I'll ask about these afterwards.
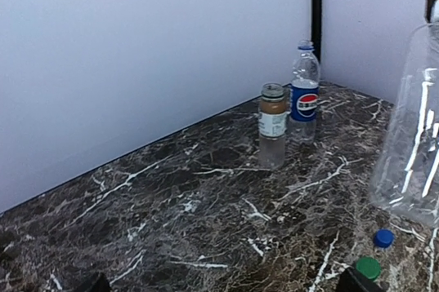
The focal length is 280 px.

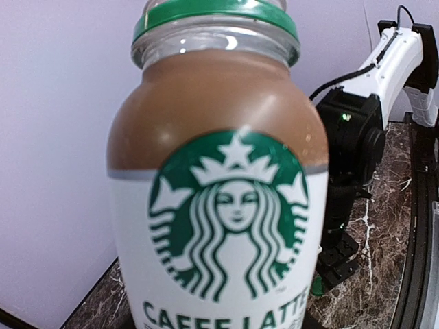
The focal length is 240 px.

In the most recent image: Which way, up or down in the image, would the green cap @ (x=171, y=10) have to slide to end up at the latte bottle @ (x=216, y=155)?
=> down
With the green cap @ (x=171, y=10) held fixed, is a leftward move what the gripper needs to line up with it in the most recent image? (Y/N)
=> Y
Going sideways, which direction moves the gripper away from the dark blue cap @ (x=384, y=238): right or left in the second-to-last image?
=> left
